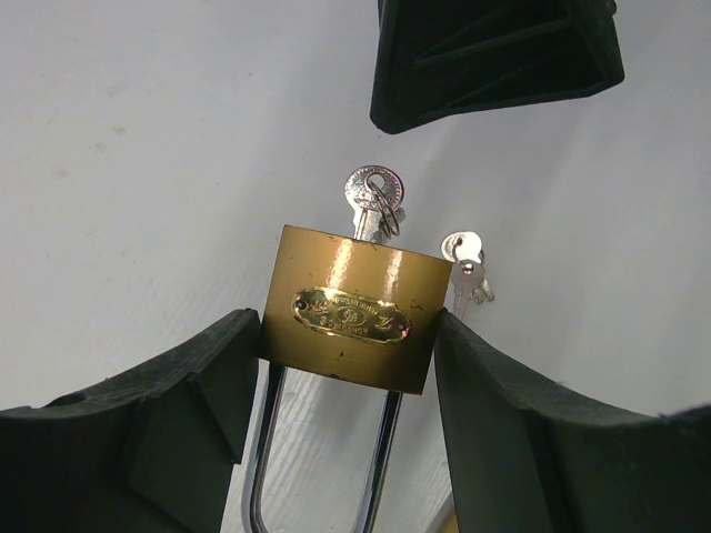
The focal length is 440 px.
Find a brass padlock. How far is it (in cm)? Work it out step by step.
Pixel: (353, 305)
Opposite edges: (338, 377), (369, 242)
Size in the image = √((369 - 338)² + (377 - 242)²) = 139 px
Physical size ≈ 4.4 cm
Depth = focal length × physical size / size in the image = 440 × 4.4 / 139 = 13.9 cm
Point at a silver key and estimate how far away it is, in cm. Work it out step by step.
Pixel: (376, 202)
Opposite edges: (351, 204), (400, 204)
Size in the image = 400 - 351 = 49 px
Physical size ≈ 1.7 cm
Depth = focal length × physical size / size in the image = 440 × 1.7 / 49 = 15.3 cm
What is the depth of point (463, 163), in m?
0.266
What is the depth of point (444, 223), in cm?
25.9
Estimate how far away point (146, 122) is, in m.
0.286
